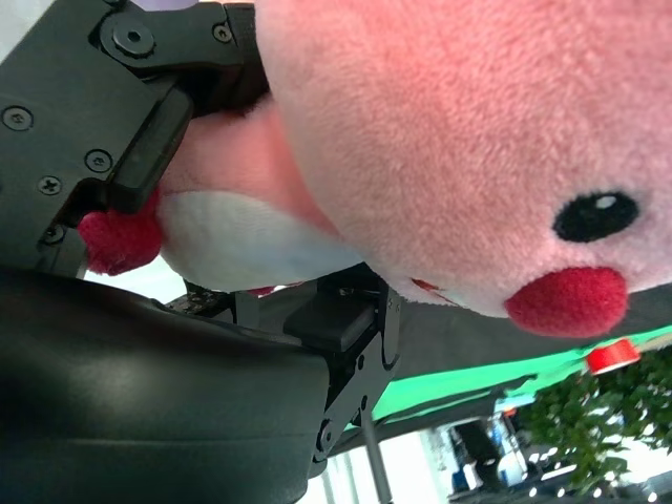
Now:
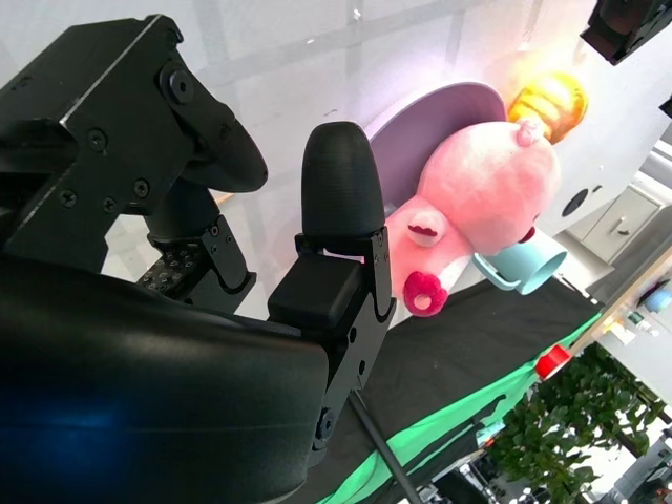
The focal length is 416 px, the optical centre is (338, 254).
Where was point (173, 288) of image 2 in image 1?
on the gripper
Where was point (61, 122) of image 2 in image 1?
moved
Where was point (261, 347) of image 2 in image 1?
on the gripper
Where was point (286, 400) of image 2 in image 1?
on the gripper
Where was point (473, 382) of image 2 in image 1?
[495, 353]
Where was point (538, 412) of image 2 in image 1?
[587, 390]
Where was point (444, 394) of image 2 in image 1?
[454, 356]
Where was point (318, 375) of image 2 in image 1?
on the gripper
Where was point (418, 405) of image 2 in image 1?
[417, 360]
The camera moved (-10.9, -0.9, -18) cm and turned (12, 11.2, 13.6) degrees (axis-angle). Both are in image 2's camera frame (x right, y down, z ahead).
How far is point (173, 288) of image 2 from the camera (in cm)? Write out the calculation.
Match in image 1: it moves with the camera, so can't triangulate
Depth: about 11.7 cm
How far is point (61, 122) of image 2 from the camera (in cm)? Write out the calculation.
Match in image 1: it moved, so can't triangulate
Depth: about 6.2 cm
